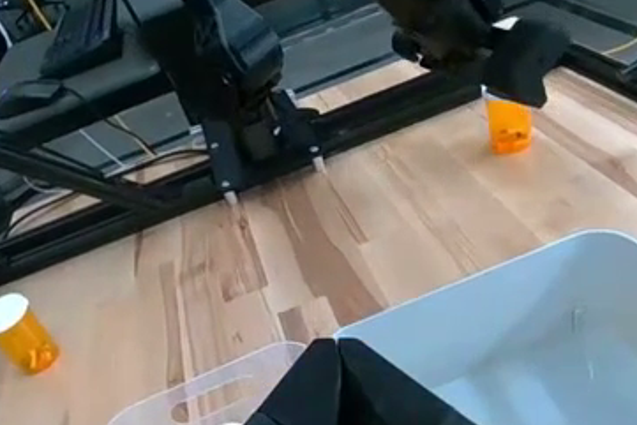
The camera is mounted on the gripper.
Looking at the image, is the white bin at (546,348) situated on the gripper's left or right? right
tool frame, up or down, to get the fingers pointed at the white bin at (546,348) down
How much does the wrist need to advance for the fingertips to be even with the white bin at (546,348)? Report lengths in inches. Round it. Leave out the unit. 9
